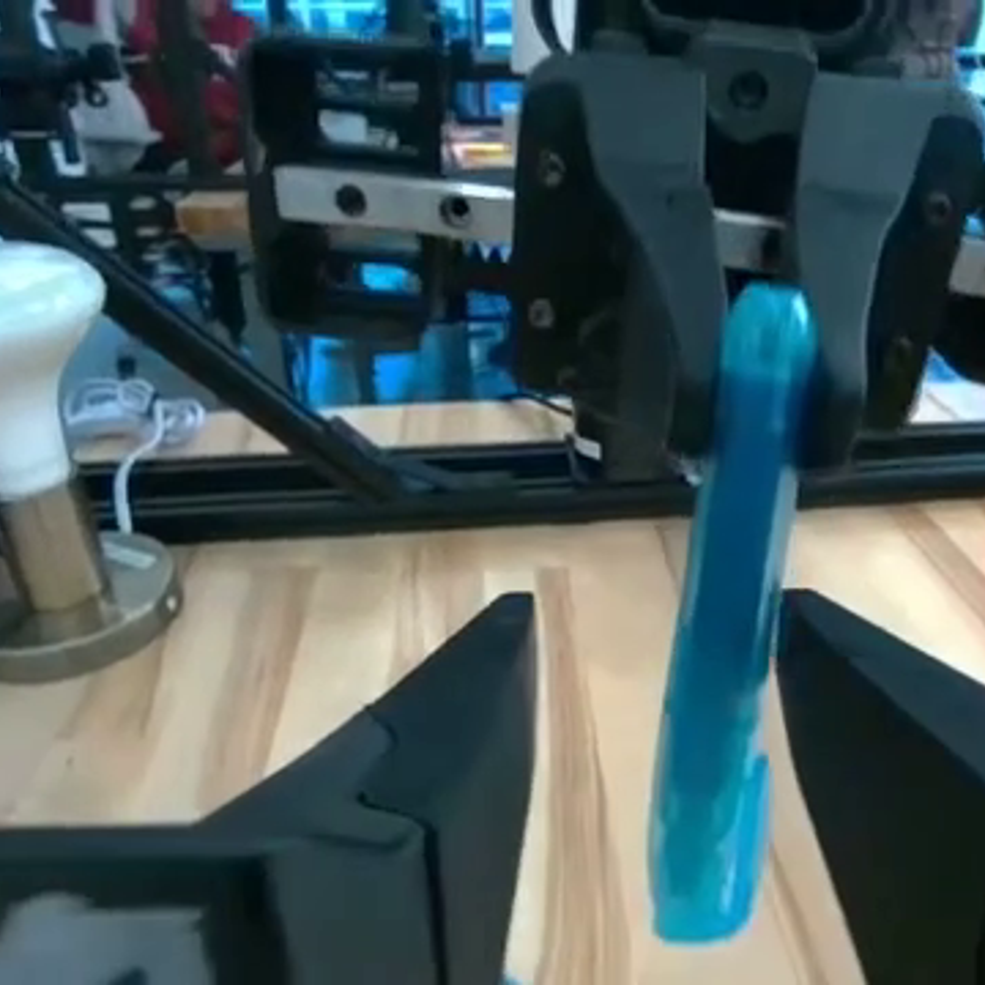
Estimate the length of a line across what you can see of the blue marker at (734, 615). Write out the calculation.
Actual size ≈ 1.0 cm
Endpoints: (682, 610), (774, 619)
Apparent size = √((774 − 682)² + (619 − 610)²) = 92 px
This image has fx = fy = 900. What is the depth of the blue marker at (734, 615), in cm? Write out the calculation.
Depth = focal length × actual size / apparent size = 900 × 1.0 / 92 = 9.8 cm
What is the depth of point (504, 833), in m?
0.084
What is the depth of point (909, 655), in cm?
8.6
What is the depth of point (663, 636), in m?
0.422
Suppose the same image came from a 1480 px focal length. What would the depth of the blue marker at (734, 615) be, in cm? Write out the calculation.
Depth = focal length × actual size / apparent size = 1480 × 1.0 / 92 = 16.1 cm
